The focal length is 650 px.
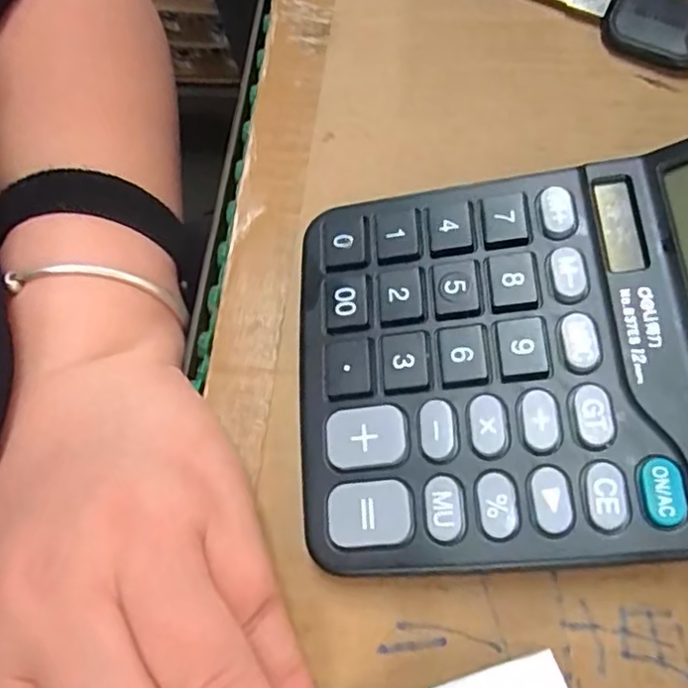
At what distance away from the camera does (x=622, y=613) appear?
17.7cm

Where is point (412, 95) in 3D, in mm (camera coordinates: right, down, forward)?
(27, -96, 249)

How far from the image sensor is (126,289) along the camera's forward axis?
8.27 inches

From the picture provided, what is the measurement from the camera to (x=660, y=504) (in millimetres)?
160

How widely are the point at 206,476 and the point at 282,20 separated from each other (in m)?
0.20

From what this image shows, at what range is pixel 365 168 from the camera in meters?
0.24

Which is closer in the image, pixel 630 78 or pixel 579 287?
pixel 579 287

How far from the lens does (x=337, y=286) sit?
0.672ft

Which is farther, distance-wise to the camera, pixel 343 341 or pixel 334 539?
pixel 343 341

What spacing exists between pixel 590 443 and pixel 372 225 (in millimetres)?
95

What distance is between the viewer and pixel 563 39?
25.1cm

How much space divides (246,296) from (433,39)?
13.2cm

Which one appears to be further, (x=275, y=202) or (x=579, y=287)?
(x=275, y=202)

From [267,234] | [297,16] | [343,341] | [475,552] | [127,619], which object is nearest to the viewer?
[127,619]

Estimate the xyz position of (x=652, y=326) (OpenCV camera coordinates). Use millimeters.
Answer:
(86, -5, 177)

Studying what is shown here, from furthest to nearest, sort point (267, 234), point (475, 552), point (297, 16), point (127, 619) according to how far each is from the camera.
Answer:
point (297, 16)
point (267, 234)
point (475, 552)
point (127, 619)

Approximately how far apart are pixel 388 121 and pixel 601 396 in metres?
0.13

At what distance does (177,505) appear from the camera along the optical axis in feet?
0.53

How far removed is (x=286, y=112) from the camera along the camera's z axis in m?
0.25

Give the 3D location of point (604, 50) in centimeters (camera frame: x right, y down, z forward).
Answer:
(10.1, -11.4, 24.6)

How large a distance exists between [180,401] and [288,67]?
0.14 m

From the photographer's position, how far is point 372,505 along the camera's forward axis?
7.02 inches

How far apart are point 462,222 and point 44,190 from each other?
5.59 inches
